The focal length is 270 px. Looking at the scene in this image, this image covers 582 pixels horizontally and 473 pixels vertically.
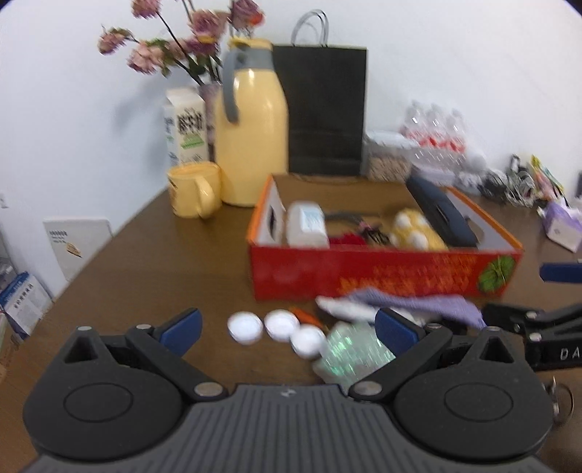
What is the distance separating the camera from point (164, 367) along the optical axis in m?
0.067

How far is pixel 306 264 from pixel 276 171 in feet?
0.945

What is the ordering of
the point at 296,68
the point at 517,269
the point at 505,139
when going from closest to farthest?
the point at 517,269 → the point at 296,68 → the point at 505,139

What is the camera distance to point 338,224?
43.7 cm

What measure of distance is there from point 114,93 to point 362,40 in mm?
721

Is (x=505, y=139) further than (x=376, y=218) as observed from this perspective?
Yes

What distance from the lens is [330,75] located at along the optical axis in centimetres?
49.9

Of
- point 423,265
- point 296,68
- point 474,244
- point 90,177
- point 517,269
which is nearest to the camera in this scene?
point 423,265

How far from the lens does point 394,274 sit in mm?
254

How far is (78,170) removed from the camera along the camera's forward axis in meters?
0.722

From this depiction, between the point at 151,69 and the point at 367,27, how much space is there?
20.73 inches

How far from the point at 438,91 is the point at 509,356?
2.515 ft

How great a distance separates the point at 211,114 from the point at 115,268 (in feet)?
1.226

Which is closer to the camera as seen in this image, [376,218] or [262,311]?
[262,311]

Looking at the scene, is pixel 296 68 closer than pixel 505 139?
Yes

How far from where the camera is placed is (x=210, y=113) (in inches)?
20.43

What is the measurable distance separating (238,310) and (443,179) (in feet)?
1.878

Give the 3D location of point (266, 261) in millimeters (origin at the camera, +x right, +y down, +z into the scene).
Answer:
(-21, 17, 250)

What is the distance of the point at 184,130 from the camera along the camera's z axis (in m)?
0.499

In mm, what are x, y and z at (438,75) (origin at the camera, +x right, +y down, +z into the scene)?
(409, -458, 555)

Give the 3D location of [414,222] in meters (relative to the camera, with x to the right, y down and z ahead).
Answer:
(0.164, -0.028, 0.329)

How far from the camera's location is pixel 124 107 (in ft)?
2.060

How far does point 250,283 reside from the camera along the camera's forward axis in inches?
12.10
